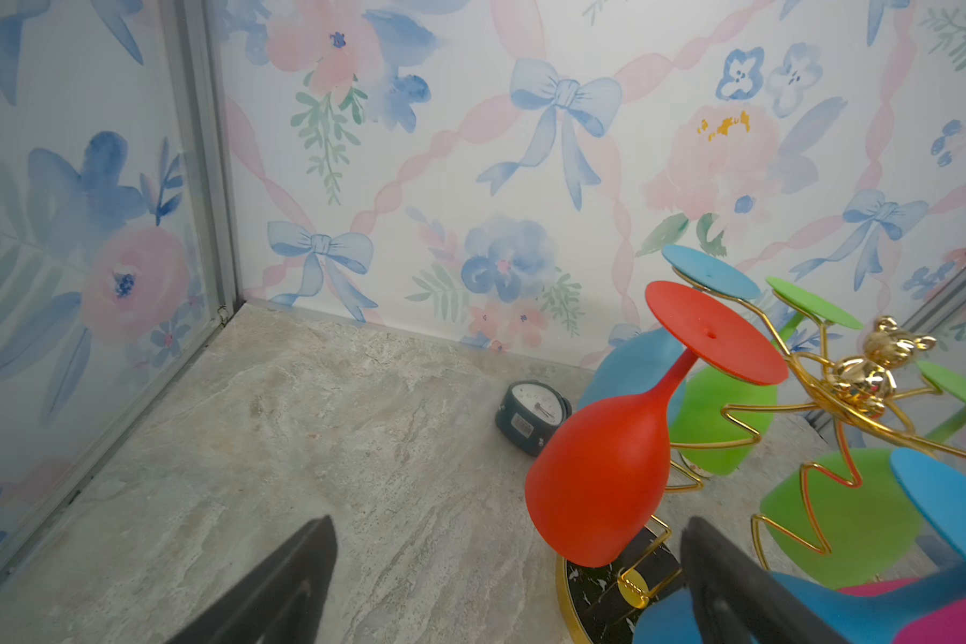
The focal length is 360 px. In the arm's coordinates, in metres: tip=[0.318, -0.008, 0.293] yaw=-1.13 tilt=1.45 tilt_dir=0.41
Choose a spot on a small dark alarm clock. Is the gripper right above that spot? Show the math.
Small dark alarm clock: at (534, 410)
Spot straight below the gripper: below the image
Offset right in the image ≈ 0.115 m
Offset up in the image ≈ 0.295 m
Image right, in the arm's axes = (cos(yaw), sin(yaw)) = (cos(-1.13), sin(-1.13)) = (0.427, -0.904)
Image up, in the arm's axes = (-sin(yaw), cos(yaw)) = (0.904, 0.427)
Move = offset right × image right + offset up × image up = 0.115 × (0.427, -0.904) + 0.295 × (0.904, 0.427) = (0.316, 0.022) m
Target = tip + move = (0.318, -0.008) + (0.316, 0.022) = (0.634, 0.014) m
Distance to move = √(0.316² + 0.022²) = 0.317 m
Lined up (within 0.02 m)? 0.317 ≥ 0.02, so no
